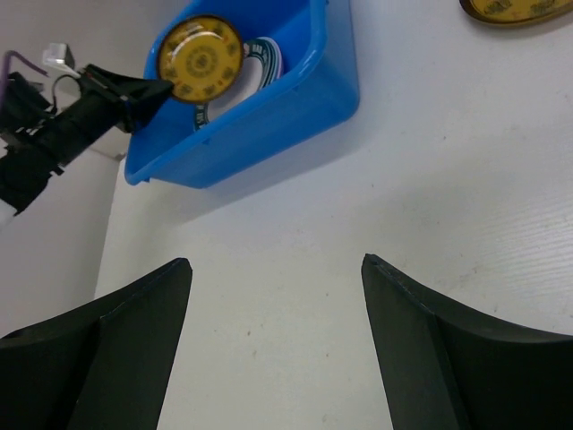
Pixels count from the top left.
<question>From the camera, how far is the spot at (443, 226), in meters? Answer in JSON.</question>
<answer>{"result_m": 0.328}</answer>
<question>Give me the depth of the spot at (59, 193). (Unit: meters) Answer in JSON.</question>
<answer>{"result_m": 0.888}</answer>
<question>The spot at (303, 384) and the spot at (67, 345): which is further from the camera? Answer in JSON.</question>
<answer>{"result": "spot at (303, 384)"}</answer>
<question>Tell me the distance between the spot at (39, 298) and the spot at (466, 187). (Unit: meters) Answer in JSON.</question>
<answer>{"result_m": 0.897}</answer>
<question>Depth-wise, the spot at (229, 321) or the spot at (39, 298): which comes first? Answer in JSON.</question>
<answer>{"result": "spot at (229, 321)"}</answer>
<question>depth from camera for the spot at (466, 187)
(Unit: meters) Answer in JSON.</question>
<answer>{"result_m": 0.323}</answer>
